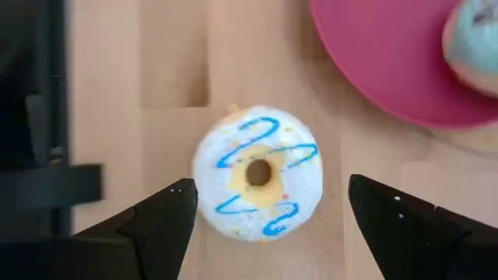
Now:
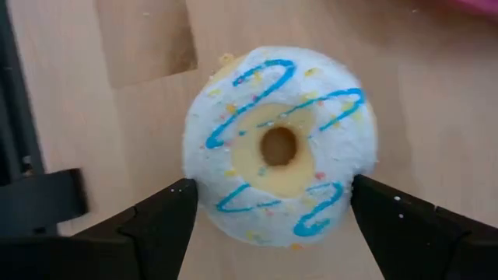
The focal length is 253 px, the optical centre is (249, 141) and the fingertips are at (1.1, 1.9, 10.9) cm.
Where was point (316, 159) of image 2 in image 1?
[283, 185]
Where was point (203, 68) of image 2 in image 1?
[212, 108]
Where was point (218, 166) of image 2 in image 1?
[221, 181]
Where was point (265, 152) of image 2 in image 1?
[249, 175]
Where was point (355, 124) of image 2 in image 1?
[311, 166]
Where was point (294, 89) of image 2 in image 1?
[276, 138]
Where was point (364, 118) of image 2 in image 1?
[316, 164]
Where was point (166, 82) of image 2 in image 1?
[182, 111]
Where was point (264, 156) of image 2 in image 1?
[248, 178]
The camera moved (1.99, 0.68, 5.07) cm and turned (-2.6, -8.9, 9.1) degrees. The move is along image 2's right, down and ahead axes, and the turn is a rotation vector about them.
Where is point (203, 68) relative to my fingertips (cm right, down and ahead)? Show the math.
In image 1: (212, 108)
Lens distortion: small
With the camera's turn undone = (212, 108) rotated by (2.6, 8.9, -9.1) degrees = (246, 100)
Disparity in x = 246 − 203 = 43 px
Pixels from centre = 246 − 249 = -3 px
Depth = (focal length × move right − pixels from centre × move ahead) / disparity = (253 × 1.99 − (-3) × 5.07) / 43 = (503.47 − (-15.21)) / 43 = 518.68 / 43 = 12.1 cm
Right of the camera = (x − centre x) × depth / focal length = (203 − 249) × 12.1 / 253 = -2.2 cm
Down from the camera = (y − centre y) × depth / focal length = (68 − 141) × 12.1 / 253 = -3.5 cm
From the fingertips = (right, down, depth) − fingertips = (-2.2, -3.5, 12.1) − (1.1, 1.9, 10.9) = (-3.3, -5.4, 1.2) cm
Between the fingers? no
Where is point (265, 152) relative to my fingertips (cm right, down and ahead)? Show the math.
In image 1: (249, 175)
Lens distortion: small
With the camera's turn undone = (249, 175) rotated by (2.6, 8.9, -9.1) degrees = (293, 160)
Disparity in x = 293 − 265 = 28 px
Pixels from centre = 293 − 249 = 44 px
Depth = (focal length × move right − pixels from centre × move ahead) / disparity = (253 × 1.99 − 44 × 5.07) / 28 = (503.47 − 223.08) / 28 = 280.39 / 28 = 10.0 cm
Right of the camera = (x − centre x) × depth / focal length = (265 − 249) × 10.0 / 253 = 0.6 cm
Down from the camera = (y − centre y) × depth / focal length = (152 − 141) × 10.0 / 253 = 0.4 cm
From the fingertips = (right, down, depth) − fingertips = (0.6, 0.4, 10.0) − (1.1, 1.9, 10.9) = (-0.5, -1.5, -0.9) cm
Between the fingers? maybe
